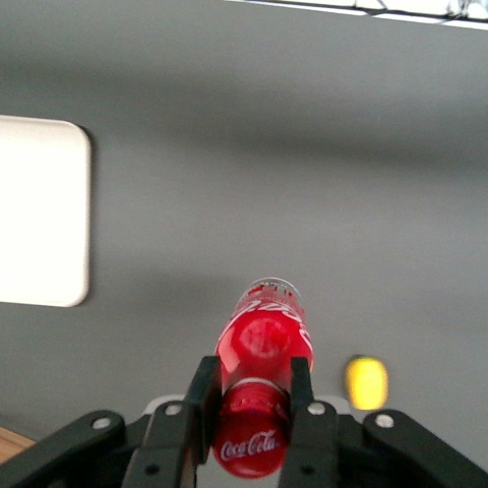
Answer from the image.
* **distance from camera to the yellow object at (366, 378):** 561 mm.
